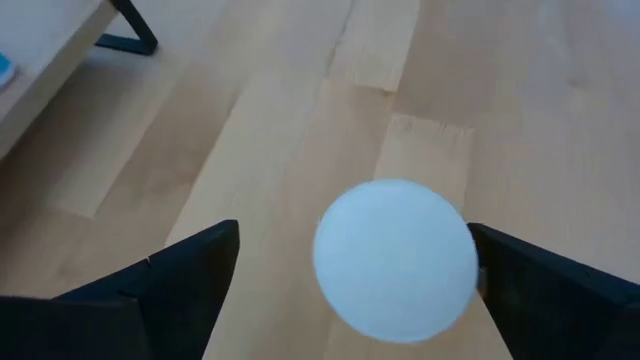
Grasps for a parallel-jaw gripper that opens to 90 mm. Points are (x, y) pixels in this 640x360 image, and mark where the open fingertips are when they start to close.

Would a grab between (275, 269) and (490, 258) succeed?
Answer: Yes

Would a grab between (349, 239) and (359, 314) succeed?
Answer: No

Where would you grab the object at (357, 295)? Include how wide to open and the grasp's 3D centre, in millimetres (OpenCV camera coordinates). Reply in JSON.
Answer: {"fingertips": [[298, 234], [482, 317]], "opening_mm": 69, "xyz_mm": [22, 32, 114]}

